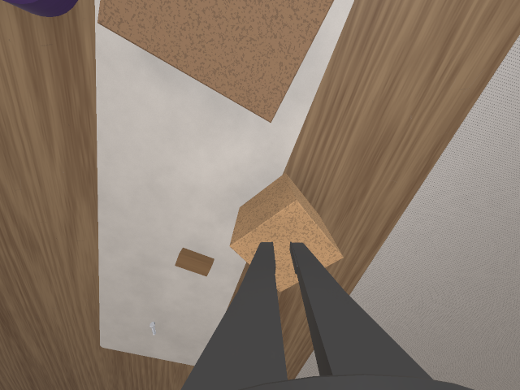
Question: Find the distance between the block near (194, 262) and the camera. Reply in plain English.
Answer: Depth: 24.6 cm.

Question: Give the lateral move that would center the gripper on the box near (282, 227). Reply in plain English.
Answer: Estimate: 0.6 cm to the right.

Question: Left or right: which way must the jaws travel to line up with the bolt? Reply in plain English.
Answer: Left.

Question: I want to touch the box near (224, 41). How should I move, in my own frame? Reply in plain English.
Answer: Head 3.7 cm to the left, 11.8 cm up and 7.2 cm forward.

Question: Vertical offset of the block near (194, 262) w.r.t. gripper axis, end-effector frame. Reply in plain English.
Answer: Around 11.1 cm down, I think.

